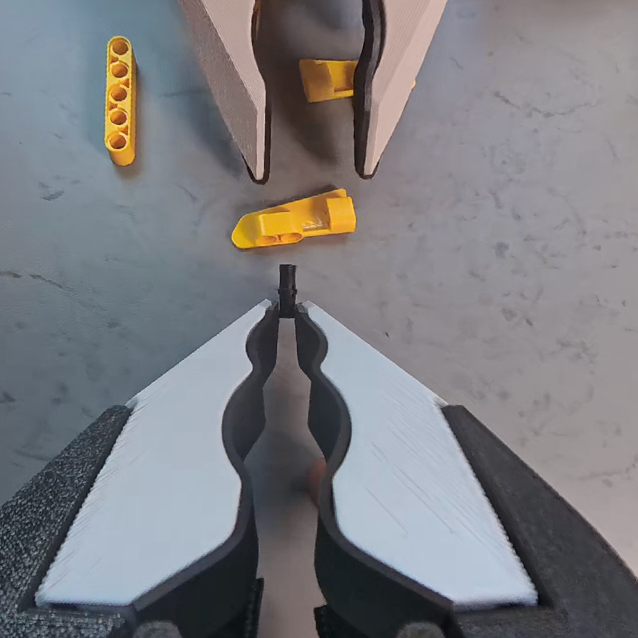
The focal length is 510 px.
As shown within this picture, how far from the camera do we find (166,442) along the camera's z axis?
8.4cm

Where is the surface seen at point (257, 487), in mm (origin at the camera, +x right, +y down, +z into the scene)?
(-18, 50, 145)

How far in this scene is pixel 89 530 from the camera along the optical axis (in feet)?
0.224

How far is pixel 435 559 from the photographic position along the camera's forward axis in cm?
6.7

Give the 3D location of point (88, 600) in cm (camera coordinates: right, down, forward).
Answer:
(-2.9, 3.5, 5.9)

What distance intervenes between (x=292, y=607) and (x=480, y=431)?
0.282 feet

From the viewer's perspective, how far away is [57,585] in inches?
2.39

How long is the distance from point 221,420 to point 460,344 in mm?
98

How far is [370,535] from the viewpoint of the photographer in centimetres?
7.0

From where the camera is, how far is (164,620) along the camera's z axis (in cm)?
6.1

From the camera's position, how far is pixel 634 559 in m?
0.156

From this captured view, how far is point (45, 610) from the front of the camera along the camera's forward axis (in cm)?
5.8

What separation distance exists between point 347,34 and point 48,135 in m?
0.106

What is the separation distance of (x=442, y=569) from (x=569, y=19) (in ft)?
0.692

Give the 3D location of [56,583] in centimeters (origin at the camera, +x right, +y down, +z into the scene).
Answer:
(-3.4, 3.4, 6.1)

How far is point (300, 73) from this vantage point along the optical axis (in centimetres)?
17.6
